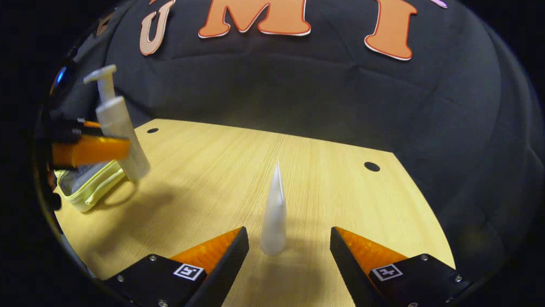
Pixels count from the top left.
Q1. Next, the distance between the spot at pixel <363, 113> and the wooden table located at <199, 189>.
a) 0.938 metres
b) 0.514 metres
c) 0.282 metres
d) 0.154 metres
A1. b) 0.514 metres

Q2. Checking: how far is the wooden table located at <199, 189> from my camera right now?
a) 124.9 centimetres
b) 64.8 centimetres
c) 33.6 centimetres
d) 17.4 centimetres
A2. c) 33.6 centimetres

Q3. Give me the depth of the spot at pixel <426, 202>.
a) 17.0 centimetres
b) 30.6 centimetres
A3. b) 30.6 centimetres

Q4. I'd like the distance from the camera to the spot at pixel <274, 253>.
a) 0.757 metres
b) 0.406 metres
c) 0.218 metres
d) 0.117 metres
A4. c) 0.218 metres

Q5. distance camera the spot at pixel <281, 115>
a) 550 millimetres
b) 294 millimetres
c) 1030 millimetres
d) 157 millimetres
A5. a) 550 millimetres

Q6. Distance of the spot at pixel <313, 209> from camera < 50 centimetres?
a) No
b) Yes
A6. b) Yes

